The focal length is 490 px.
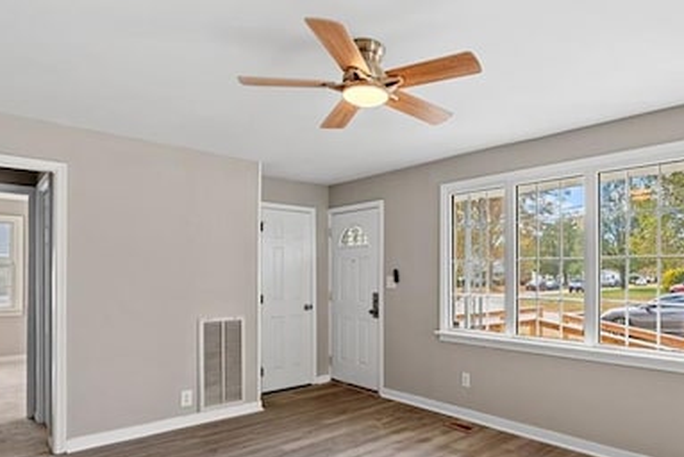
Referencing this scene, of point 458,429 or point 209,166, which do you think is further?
point 209,166

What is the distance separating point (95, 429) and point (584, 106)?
439cm

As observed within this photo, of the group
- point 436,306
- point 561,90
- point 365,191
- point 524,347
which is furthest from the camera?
point 365,191

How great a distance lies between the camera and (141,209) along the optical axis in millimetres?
4486

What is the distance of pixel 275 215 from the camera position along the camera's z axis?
588 cm

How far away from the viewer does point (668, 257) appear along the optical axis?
2.99 meters

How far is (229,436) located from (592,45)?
391 cm

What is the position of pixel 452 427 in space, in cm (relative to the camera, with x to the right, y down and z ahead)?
(98, 176, 409)

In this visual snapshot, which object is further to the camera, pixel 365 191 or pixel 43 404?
pixel 365 191

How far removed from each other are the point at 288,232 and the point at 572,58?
13.2ft

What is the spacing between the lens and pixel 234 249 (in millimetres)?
4954

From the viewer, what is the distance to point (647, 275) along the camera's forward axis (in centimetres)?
311

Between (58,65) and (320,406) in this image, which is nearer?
(58,65)

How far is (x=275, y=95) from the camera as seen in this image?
3284 millimetres

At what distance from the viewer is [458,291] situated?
181 inches

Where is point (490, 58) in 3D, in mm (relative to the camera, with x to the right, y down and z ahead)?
(793, -891, 2546)

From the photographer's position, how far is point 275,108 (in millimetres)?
3519

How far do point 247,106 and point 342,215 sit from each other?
2.69 m

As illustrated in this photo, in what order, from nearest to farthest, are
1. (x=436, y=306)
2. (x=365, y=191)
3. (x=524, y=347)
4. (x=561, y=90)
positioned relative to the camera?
(x=561, y=90)
(x=524, y=347)
(x=436, y=306)
(x=365, y=191)

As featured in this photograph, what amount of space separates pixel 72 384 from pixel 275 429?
1.57 m

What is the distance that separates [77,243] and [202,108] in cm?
153

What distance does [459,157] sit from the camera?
458cm

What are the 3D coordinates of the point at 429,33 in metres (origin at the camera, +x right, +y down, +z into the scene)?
(0.43, -0.91, 2.32)
